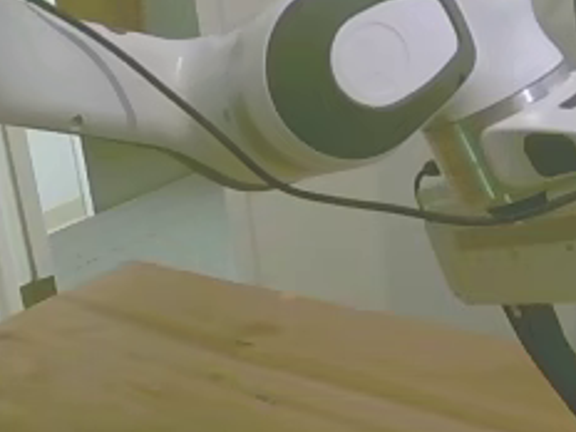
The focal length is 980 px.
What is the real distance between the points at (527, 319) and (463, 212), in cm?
7.7
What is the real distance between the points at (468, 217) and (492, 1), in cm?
14.2
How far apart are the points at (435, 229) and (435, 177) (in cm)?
3.2
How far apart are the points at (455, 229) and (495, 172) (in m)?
0.100
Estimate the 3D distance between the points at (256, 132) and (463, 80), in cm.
10.5
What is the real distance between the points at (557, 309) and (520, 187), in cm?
11.2
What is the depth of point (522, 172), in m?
0.493
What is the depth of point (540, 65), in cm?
50.1
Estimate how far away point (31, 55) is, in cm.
49.9
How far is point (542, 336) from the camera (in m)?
0.584
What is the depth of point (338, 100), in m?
0.445
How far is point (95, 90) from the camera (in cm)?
52.2
